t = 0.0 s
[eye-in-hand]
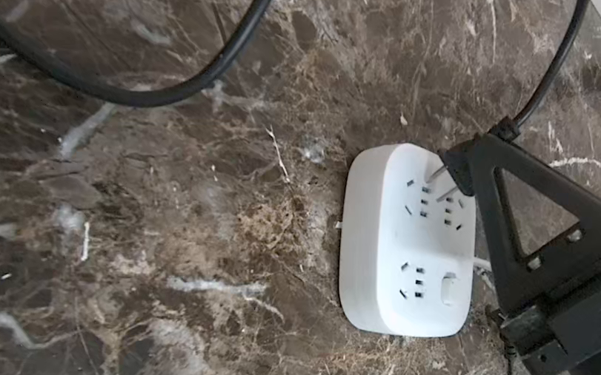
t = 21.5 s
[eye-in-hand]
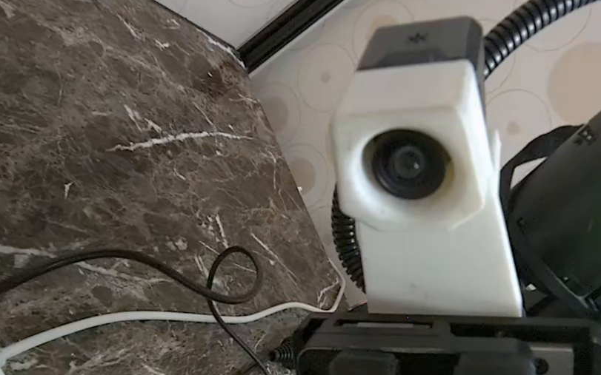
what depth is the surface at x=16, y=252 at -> around 14.0 inches
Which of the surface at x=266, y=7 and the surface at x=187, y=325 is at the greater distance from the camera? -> the surface at x=266, y=7
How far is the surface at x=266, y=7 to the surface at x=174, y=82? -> around 10.9 inches
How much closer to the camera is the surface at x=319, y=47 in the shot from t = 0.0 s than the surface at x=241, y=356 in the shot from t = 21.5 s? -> 8.2 inches
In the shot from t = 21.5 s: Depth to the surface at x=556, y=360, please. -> around 5.4 inches
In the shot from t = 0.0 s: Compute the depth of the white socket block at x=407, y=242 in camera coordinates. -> around 10.1 inches
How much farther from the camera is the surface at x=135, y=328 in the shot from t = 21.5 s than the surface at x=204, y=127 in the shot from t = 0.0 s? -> 7.0 inches
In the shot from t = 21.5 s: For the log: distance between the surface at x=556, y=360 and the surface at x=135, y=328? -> around 13.2 inches
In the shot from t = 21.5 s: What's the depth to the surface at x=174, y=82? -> around 25.0 inches
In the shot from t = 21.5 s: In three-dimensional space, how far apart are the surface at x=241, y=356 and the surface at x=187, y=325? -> around 2.6 inches
